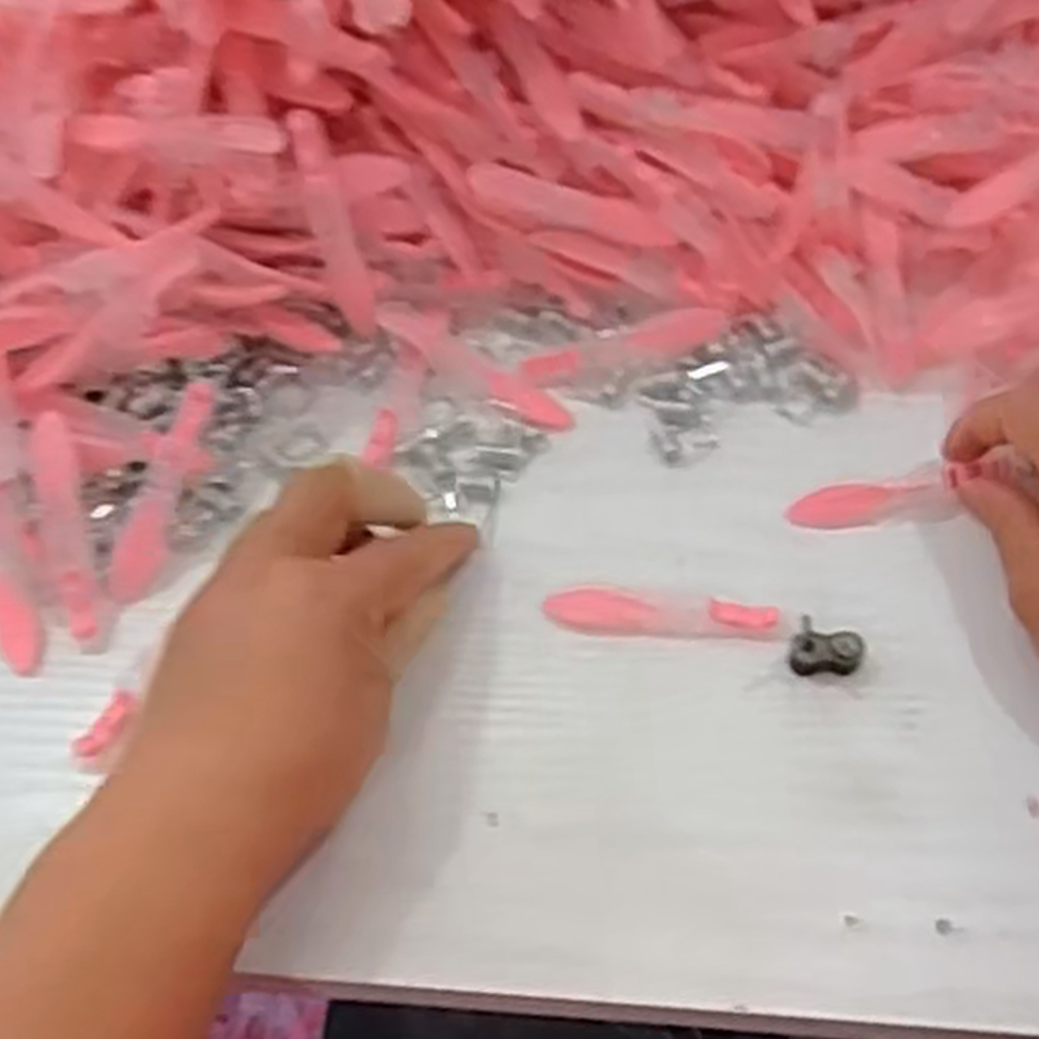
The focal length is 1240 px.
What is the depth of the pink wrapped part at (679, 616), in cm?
41.6
